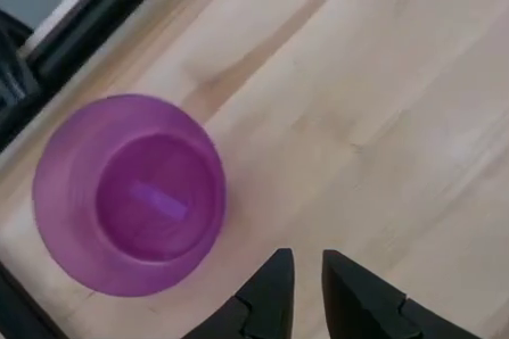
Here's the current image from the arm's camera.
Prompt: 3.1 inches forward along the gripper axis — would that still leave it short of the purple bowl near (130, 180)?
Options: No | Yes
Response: Yes

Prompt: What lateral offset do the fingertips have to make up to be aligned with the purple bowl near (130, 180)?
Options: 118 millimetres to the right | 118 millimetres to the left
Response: 118 millimetres to the left

